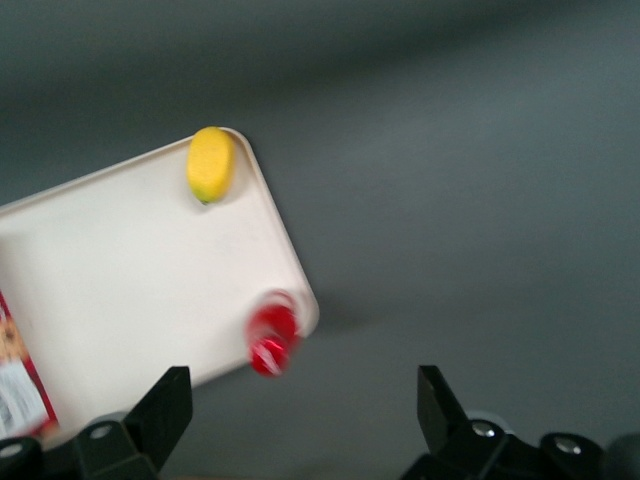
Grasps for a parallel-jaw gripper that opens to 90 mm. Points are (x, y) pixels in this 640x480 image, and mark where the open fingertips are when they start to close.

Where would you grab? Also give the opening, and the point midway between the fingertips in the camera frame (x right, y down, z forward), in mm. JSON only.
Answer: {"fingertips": [[248, 324], [285, 374]], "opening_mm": 58, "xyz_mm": [-53, 101, 357]}

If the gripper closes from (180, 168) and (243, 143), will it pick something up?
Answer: Yes

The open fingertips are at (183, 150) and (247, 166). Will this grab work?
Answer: Yes

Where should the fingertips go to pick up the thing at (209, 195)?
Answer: [[182, 167], [245, 168]]

